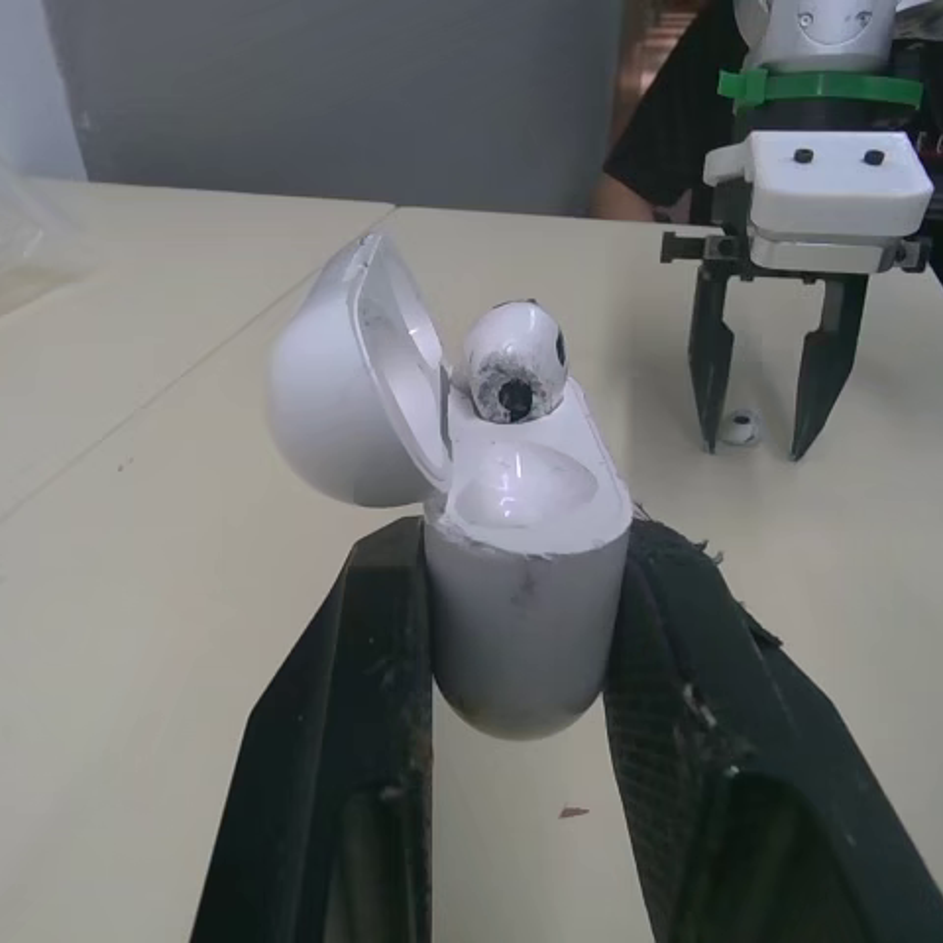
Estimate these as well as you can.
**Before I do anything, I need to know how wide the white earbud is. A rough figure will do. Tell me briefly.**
11mm or so.

